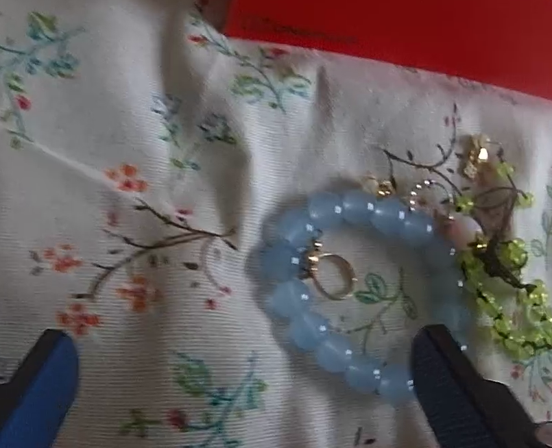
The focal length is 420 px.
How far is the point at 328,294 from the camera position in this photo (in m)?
0.165

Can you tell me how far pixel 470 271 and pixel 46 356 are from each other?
14.6cm

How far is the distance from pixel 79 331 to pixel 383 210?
0.111 meters

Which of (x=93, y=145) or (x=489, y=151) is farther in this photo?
(x=489, y=151)

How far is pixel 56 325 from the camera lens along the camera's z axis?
139 millimetres

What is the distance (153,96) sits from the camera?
16.5cm

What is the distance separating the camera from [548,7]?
0.509 feet

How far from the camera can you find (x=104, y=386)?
0.138m

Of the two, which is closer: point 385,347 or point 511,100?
point 385,347

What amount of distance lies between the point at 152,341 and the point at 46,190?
60 mm

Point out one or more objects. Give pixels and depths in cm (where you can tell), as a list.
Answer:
- red box [398,18]: 17.0 cm
- small gold ring [333,281]
- green bead bracelet [515,305]
- blue bead bracelet [304,318]

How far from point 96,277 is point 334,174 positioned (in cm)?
8.9

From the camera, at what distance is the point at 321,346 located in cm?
15.9

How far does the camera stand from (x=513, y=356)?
17.5 centimetres

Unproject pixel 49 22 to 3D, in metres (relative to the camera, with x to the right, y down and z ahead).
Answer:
(-0.085, -0.075, 0.161)

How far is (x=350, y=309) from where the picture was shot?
0.543 ft

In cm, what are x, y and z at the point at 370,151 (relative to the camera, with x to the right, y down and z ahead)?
(3.6, -2.7, 18.2)
